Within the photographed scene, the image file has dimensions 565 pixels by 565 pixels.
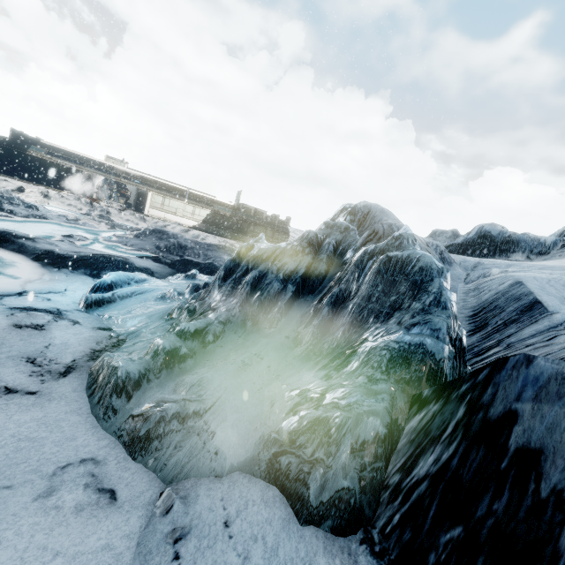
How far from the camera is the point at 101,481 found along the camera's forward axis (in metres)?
3.50

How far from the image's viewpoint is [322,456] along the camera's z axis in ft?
10.5

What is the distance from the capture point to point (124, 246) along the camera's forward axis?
712 inches

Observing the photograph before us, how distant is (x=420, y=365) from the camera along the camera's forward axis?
11.0 feet

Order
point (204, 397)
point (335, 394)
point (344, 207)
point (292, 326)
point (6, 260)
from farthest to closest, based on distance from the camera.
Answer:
point (6, 260) → point (344, 207) → point (292, 326) → point (204, 397) → point (335, 394)

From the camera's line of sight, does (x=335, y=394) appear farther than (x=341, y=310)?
No

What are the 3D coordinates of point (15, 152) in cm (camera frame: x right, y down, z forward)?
(-2690, -1312, 2845)

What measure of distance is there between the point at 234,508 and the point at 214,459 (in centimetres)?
68

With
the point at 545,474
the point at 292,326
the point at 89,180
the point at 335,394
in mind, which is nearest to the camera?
the point at 545,474

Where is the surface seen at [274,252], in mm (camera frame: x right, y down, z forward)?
(-191, -672, 6422)

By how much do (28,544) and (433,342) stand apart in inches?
185

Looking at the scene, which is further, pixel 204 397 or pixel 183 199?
pixel 183 199

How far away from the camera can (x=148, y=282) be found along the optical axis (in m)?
9.95

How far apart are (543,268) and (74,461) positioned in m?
12.6

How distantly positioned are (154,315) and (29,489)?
4526 millimetres

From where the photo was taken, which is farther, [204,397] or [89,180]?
[89,180]

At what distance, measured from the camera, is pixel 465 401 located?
106 inches

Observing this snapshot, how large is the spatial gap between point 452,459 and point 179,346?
13.5 ft

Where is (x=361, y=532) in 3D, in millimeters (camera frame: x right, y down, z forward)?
(829, 2627, 2965)

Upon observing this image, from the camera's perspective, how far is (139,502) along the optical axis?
11.1 ft

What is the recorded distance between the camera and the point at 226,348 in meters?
5.07

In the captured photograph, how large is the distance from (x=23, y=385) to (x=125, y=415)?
185 centimetres

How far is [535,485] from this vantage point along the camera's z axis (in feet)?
7.21
